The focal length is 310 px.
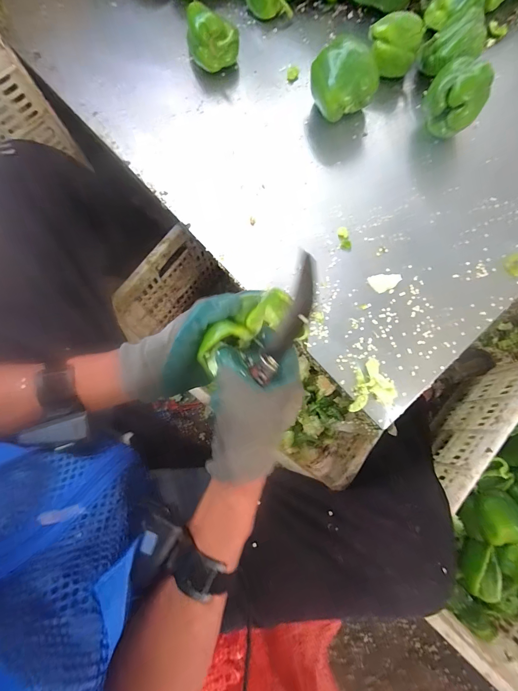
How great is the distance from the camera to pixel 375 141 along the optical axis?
1.790ft

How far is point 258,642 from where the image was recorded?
0.59 meters

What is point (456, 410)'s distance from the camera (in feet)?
2.37

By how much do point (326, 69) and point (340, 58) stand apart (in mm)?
25

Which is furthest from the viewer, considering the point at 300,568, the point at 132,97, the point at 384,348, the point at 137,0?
the point at 137,0

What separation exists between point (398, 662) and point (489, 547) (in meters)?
0.34

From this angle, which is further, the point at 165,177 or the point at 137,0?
the point at 137,0

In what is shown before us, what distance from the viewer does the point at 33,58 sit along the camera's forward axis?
59.9 cm

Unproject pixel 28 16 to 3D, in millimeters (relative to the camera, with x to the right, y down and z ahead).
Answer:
(-459, -658, 627)

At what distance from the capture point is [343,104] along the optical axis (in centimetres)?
51.1

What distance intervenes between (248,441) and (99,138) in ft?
1.96

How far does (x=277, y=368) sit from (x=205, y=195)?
0.36m

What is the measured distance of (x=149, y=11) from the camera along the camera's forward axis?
0.63 m

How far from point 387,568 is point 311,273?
0.35 metres

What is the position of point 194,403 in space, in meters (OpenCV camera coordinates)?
(-0.167, 0.149, 0.809)

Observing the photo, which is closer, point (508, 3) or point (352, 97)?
point (352, 97)

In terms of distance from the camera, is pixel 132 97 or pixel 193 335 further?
pixel 132 97

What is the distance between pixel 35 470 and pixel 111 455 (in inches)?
2.53

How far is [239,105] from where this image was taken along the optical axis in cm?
57.0

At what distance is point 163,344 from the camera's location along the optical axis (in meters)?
0.34

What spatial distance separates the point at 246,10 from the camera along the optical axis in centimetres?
61.8

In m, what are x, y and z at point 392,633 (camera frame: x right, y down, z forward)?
(0.291, 0.627, 0.685)

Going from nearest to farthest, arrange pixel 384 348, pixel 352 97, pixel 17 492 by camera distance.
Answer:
pixel 17 492
pixel 384 348
pixel 352 97
